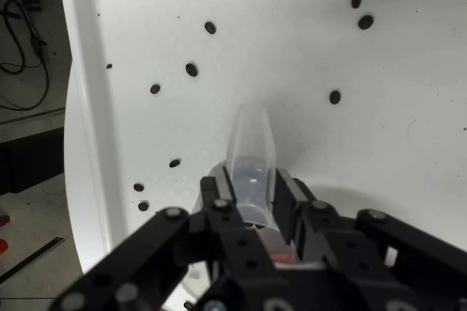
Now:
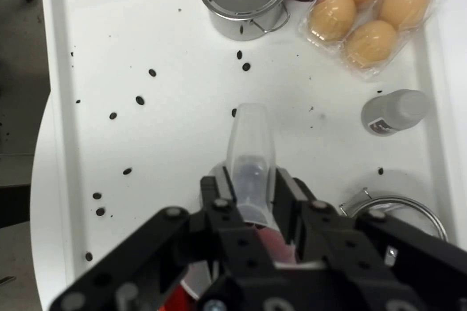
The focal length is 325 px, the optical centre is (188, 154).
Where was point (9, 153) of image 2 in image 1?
[58, 75]
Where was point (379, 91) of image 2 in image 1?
out of view
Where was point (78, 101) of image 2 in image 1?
[109, 65]
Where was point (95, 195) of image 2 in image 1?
[136, 187]
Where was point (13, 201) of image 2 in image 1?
[57, 152]
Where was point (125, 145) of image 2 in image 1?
[171, 129]
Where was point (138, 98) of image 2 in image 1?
[188, 66]
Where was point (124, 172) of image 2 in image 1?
[170, 164]
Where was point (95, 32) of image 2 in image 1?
out of view
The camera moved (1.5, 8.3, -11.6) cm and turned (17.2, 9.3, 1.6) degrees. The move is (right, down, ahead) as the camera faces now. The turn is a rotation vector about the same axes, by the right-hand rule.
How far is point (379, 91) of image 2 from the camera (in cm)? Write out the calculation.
In image 1: out of view, so can't triangulate
Depth ≈ 36.9 cm
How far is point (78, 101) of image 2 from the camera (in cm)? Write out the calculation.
In image 1: (109, 65)
Lens distortion: small
Corrected for the turn = (109, 65) rotated by (-17.2, -9.3, -1.6) degrees = (53, 166)
Parallax in y = 166 − 101 = 65 px
Pixels from centre = 166 − 154 = 12 px
Depth = (focal length × move down − pixels from centre × move ahead) ÷ parallax = (325 × 8.3 − 12 × (-11.6)) ÷ 65 = (2697.5 − (-139.2)) ÷ 65 = 2836.7 ÷ 65 = 43.6 cm
